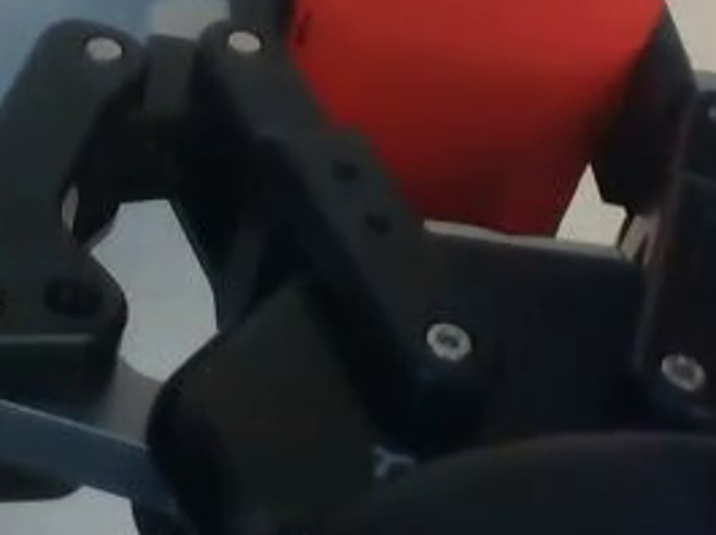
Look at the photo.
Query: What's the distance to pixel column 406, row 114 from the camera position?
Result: about 23.1 cm
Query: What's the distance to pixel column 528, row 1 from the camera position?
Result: about 22.4 cm
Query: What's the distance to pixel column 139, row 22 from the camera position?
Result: about 27.8 cm
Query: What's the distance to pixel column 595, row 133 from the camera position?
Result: about 23.8 cm
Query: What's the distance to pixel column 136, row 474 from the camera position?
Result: about 15.3 cm
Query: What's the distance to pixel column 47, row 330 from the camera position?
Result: about 15.2 cm
